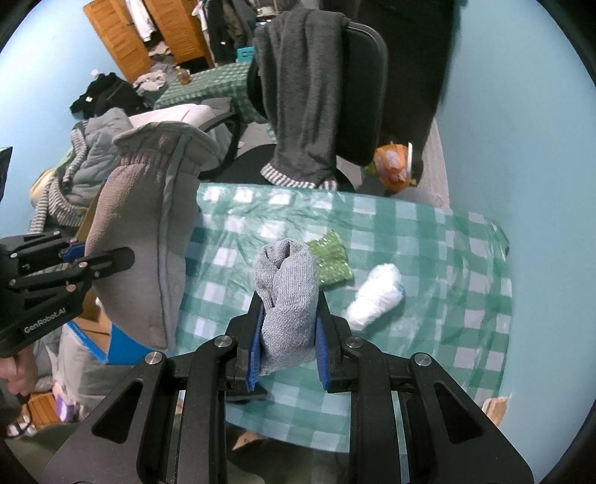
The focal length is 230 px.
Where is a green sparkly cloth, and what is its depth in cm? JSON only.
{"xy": [330, 259], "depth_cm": 31.6}
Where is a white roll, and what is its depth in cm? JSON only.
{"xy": [376, 294], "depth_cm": 25.4}
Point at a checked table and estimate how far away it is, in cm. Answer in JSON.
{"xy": [447, 261], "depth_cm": 28.8}
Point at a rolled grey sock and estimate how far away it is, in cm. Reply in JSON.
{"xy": [289, 283], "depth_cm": 9.8}
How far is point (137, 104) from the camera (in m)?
1.472
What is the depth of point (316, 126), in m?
0.551
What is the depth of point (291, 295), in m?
0.095
